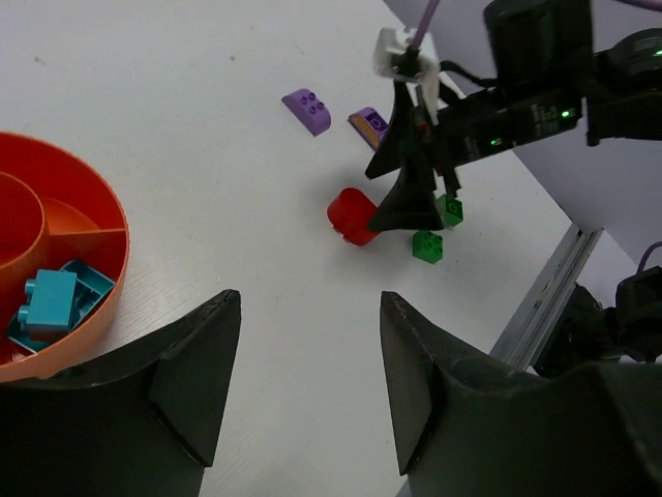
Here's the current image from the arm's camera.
If the image were spun half a turn in its own plane, would the purple brick at column 308, row 109 lie to the left or right of the green lego at column 428, row 243?
A: left B: right
B
Which is nearer the left edge of the frame, the green lego at column 428, row 243 or the purple brick at column 308, row 109?
A: the green lego B: the purple brick
B
If objects in the photo were listed from top to bottom, which of the purple brick at column 308, row 109 or the green lego at column 428, row 243 would come later?
A: the purple brick B: the green lego
B
